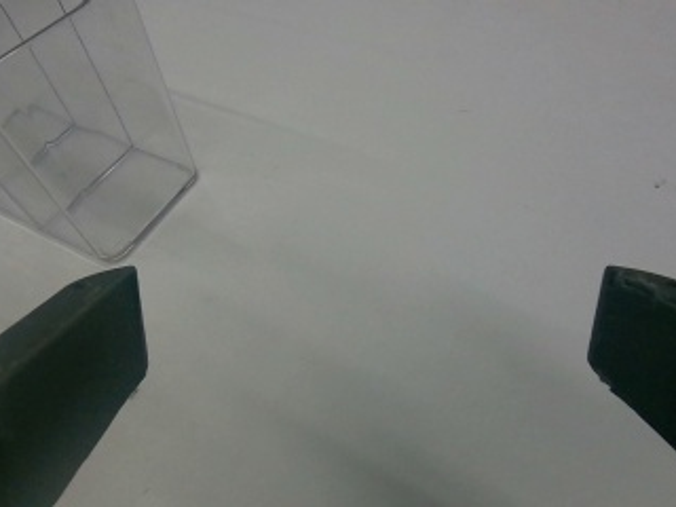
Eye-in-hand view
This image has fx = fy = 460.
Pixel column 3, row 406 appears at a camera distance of 5.4 cm.
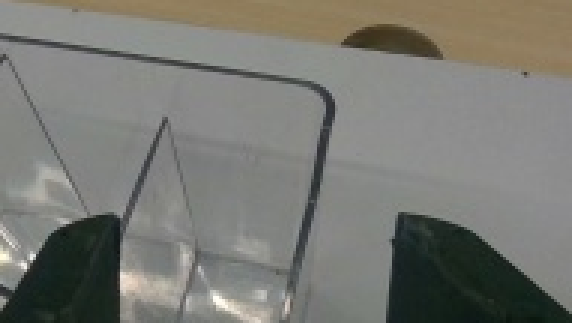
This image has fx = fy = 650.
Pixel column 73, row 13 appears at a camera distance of 30.5 cm.
